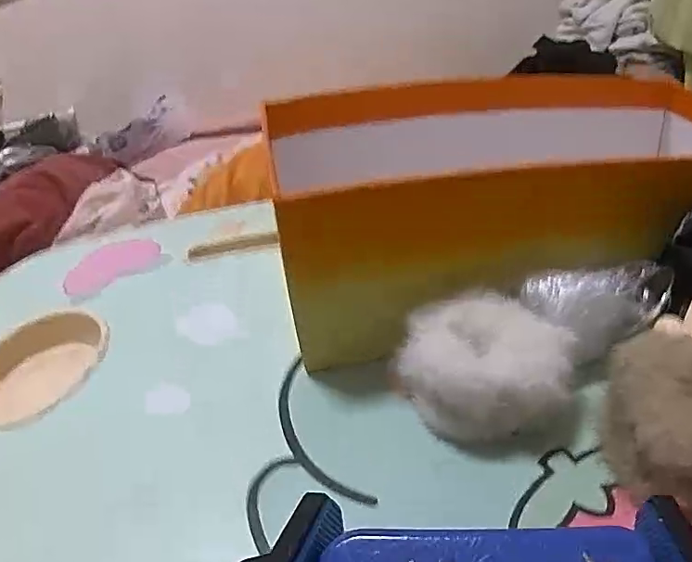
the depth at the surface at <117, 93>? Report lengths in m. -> About 1.27 m from the camera.
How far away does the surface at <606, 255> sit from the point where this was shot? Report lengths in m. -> Maybe 0.19 m.
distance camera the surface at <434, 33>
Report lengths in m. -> 1.39 m, roughly.
